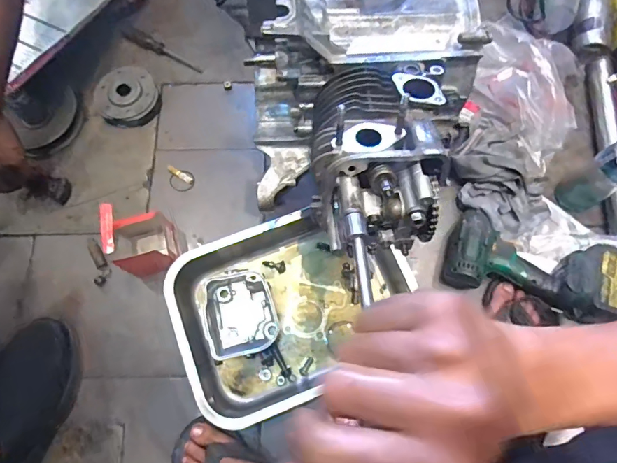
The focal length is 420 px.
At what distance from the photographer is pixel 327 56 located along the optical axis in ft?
1.309

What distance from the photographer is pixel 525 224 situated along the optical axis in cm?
69.9

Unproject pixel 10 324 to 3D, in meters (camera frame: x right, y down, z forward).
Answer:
(-0.436, 0.137, 0.611)

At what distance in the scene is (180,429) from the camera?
2.033ft

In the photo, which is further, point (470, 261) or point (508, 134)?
point (508, 134)

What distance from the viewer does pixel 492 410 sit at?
14.0 centimetres

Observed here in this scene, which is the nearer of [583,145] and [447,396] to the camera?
[447,396]

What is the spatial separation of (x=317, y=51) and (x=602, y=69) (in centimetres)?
69.1

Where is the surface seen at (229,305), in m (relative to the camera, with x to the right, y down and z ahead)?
(-0.126, 0.119, 0.663)

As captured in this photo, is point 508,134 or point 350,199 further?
point 508,134

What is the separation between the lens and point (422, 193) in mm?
320

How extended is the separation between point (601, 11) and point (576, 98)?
7.20 inches

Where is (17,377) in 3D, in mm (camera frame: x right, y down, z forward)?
(-412, 206, 589)

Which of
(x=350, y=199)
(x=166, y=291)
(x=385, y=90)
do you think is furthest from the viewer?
(x=166, y=291)

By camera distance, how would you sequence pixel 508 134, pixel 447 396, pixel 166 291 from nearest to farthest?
pixel 447 396, pixel 166 291, pixel 508 134

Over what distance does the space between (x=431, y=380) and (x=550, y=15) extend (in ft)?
3.175

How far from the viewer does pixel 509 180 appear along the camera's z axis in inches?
27.05

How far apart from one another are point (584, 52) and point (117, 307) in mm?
990

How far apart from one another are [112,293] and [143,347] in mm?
101

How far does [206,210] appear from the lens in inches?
28.29

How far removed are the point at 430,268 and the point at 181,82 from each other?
0.581 meters

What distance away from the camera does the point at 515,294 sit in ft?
2.156

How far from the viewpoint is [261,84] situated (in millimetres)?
544
